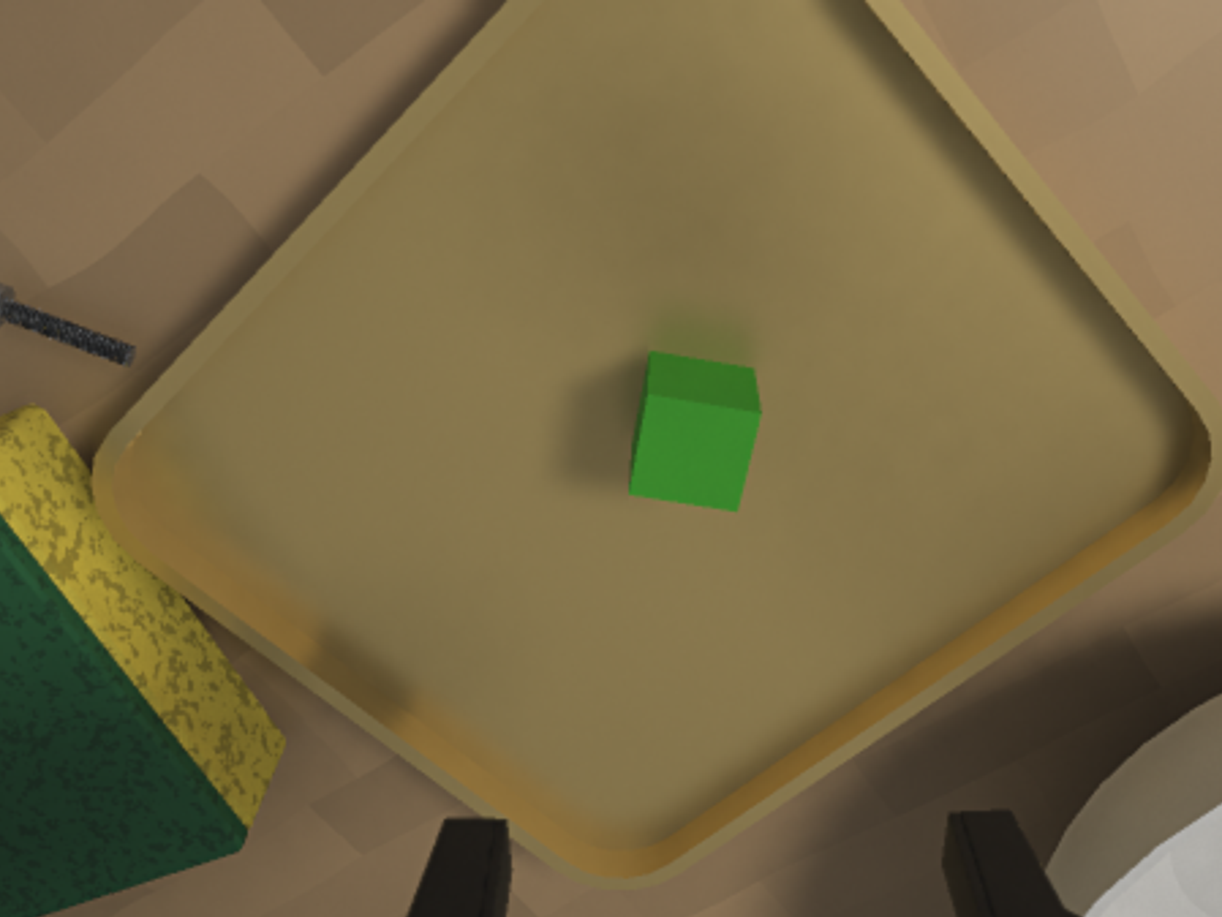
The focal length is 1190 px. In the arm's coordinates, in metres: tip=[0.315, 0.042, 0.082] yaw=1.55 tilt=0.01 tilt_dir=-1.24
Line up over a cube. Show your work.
Cube: at (695, 431)
Going straight down, the gripper lands at: (705, 470)
Error right in the image ≈ -0.002 m
Error up in the image ≈ 0.009 m
Image right, in the arm's axes = (cos(yaw), sin(yaw)) = (cos(1.55), sin(1.55)) = (0.021, 1.000)
Image up, in the arm's axes = (-sin(yaw), cos(yaw)) = (-1.000, 0.021)
Move = error right × image right + error up × image up = -0.002 × (0.021, 1.000) + 0.009 × (-1.000, 0.021) = (-0.009, -0.002) m
Goal = tip + move = (0.315, 0.042) + (-0.009, -0.002) = (0.306, 0.040) m
Length of the move = √((-0.009)² + (-0.002)²) = 0.009 m
Lined up before the move (within 0.02 m)? 0.009 < 0.02, so yes
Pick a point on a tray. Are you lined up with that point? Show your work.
Tray: at (502, 393)
Going straight down, the gripper lands at: (705, 470)
Error right in the image ≈ -0.044 m
Error up in the image ≈ 0.007 m
Image right, in the arm's axes = (cos(yaw), sin(yaw)) = (cos(1.55), sin(1.55)) = (0.021, 1.000)
Image up, in the arm's axes = (-sin(yaw), cos(yaw)) = (-1.000, 0.021)
Move = error right × image right + error up × image up = -0.044 × (0.021, 1.000) + 0.007 × (-1.000, 0.021) = (-0.008, -0.044) m
Goal = tip + move = (0.315, 0.042) + (-0.008, -0.044) = (0.307, -0.002) m
Length of the move = √((-0.008)² + (-0.044)²) = 0.045 m
Lined up (within 0.02 m)? 0.045 ≥ 0.02, so no
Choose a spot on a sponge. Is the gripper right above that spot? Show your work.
Sponge: at (17, 673)
Going straight down, the gripper lands at: (705, 470)
Error right in the image ≈ -0.144 m
Error up in the image ≈ -0.041 m
Image right, in the arm's axes = (cos(yaw), sin(yaw)) = (cos(1.55), sin(1.55)) = (0.021, 1.000)
Image up, in the arm's axes = (-sin(yaw), cos(yaw)) = (-1.000, 0.021)
Move = error right × image right + error up × image up = -0.144 × (0.021, 1.000) + (-0.041) × (-1.000, 0.021) = (0.038, -0.145) m
Goal = tip + move = (0.315, 0.042) + (0.038, -0.145) = (0.353, -0.103) m
Length of the move = √(0.038² + (-0.145)²) = 0.150 m
Lined up (within 0.02 m)? 0.150 ≥ 0.02, so no
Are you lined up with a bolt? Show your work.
Bolt: at (4, 308)
Going straight down, the gripper lands at: (705, 470)
Error right in the image ≈ -0.145 m
Error up in the image ≈ 0.028 m
Image right, in the arm's axes = (cos(yaw), sin(yaw)) = (cos(1.55), sin(1.55)) = (0.021, 1.000)
Image up, in the arm's axes = (-sin(yaw), cos(yaw)) = (-1.000, 0.021)
Move = error right × image right + error up × image up = -0.145 × (0.021, 1.000) + 0.028 × (-1.000, 0.021) = (-0.031, -0.144) m
Goal = tip + move = (0.315, 0.042) + (-0.031, -0.144) = (0.284, -0.102) m
Length of the move = √((-0.031)² + (-0.144)²) = 0.147 m
Lined up (within 0.02 m)? 0.147 ≥ 0.02, so no
